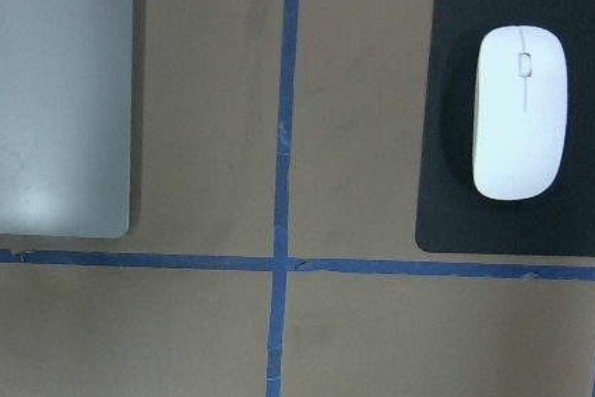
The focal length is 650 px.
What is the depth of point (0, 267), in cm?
45.9
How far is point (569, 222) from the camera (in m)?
0.452
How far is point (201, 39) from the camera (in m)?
0.433
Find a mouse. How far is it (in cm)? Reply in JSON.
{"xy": [520, 112], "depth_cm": 41.7}
